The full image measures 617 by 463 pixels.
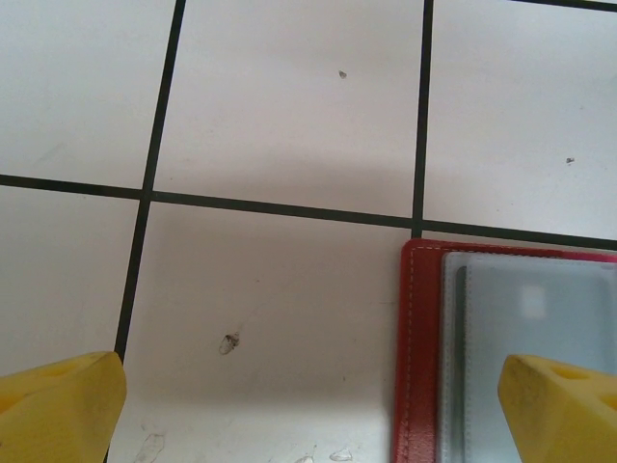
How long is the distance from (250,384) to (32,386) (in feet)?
0.228

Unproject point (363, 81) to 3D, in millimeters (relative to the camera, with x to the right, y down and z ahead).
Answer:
(22, -59, 148)

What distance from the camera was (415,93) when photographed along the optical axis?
14.8cm

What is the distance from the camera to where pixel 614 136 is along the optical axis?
0.148 meters

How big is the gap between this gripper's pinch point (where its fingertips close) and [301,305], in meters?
0.042

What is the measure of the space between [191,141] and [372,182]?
2.73 inches

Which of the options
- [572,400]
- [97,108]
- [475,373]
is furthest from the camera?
[97,108]

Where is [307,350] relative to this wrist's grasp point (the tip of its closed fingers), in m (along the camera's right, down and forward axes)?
(-0.001, 0.006, 0.038)

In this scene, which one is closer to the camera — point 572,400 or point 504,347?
point 572,400

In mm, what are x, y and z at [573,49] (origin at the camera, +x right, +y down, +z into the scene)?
(108, -75, 153)

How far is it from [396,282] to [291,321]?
4.0 centimetres

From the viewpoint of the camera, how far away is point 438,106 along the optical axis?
0.484ft

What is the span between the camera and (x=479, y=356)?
0.123 metres

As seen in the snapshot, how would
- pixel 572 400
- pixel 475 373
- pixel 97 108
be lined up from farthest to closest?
pixel 97 108 > pixel 475 373 > pixel 572 400

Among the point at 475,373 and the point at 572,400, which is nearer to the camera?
the point at 572,400

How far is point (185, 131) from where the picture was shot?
0.143 meters

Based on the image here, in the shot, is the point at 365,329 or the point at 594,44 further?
the point at 594,44

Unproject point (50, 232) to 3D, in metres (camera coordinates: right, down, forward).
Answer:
(-0.092, 0.000, 0.136)

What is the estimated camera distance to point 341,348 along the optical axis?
13.2cm

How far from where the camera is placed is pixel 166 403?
0.128 metres

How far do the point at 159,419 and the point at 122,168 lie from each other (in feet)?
0.293

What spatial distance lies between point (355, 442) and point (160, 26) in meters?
0.171

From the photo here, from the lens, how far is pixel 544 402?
0.078m

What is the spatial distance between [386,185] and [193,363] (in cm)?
9.3

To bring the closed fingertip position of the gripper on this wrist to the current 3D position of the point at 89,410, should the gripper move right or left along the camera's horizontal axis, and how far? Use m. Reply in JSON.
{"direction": "left", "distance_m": 0.048}

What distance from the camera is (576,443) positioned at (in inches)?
2.72

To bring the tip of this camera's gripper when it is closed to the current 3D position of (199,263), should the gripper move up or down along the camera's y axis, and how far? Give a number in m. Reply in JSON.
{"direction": "up", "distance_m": 0.023}
